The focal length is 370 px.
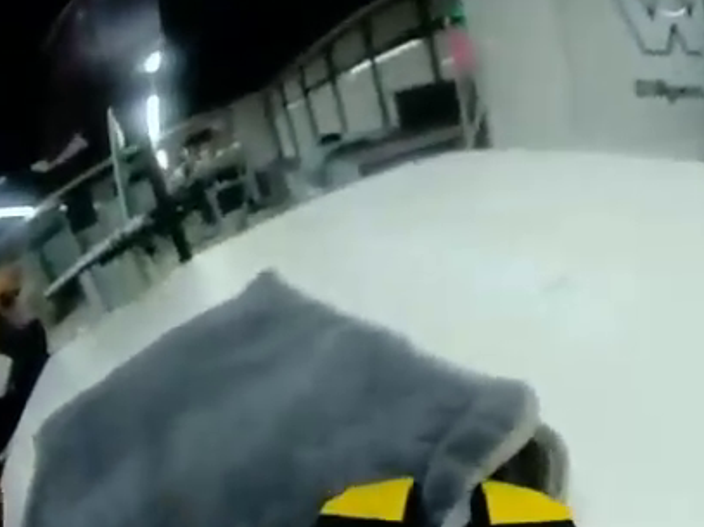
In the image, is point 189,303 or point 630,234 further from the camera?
point 189,303

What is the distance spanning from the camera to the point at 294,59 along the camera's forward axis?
485.8 centimetres

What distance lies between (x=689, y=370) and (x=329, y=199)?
76.7cm

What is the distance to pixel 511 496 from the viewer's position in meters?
0.08

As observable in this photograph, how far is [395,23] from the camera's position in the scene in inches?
136.67

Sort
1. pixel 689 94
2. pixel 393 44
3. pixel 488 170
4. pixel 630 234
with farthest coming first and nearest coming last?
1. pixel 393 44
2. pixel 689 94
3. pixel 488 170
4. pixel 630 234

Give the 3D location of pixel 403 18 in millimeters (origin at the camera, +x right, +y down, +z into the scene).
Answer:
(377, -2700, 3348)

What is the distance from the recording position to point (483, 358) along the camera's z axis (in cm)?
18.8

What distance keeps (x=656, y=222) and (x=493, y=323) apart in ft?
0.77

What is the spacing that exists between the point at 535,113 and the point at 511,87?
9.91 inches

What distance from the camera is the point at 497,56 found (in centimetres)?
213.6

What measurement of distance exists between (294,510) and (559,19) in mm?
2675

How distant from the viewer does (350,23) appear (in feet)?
12.77

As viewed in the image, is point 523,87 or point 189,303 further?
point 523,87

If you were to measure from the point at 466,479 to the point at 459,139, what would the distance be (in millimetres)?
2747

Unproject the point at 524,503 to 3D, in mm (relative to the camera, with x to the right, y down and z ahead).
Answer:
(43, 64, 74)

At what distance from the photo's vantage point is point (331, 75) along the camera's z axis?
4.66 meters

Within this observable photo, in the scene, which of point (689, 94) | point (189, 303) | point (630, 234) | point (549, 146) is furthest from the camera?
point (549, 146)

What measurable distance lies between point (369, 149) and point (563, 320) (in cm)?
223.5

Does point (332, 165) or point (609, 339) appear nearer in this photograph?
point (609, 339)

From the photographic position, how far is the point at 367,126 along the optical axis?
4553 millimetres

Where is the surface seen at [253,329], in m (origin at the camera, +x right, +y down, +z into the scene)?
(-0.079, 0.049, 0.282)

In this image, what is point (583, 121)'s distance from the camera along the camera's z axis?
1.94m
